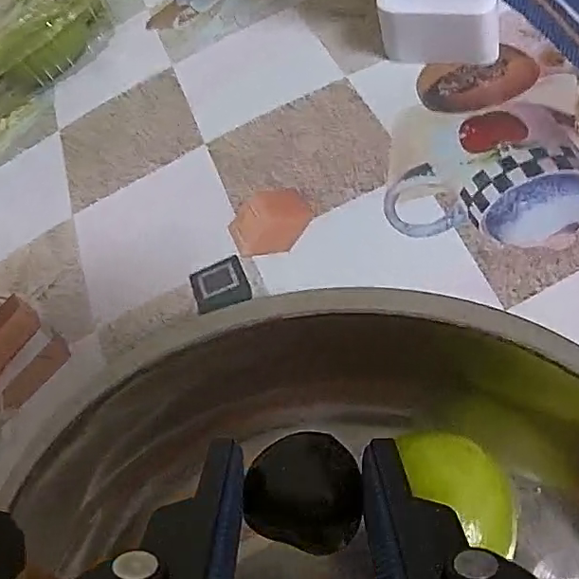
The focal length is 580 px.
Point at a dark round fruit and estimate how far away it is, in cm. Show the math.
Location: (306, 479)
Edges: (303, 432), (303, 550)
Apparent span = 550 - 432 = 118 px
Physical span ≈ 2.7 cm
Distance from the camera = focal length * physical span / apparent span = 580 * 2.7 / 118 = 13.3 cm
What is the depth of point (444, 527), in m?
0.088
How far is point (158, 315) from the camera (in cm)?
20.6
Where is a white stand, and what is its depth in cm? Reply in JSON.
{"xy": [427, 21], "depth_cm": 20.1}
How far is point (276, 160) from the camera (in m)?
0.220
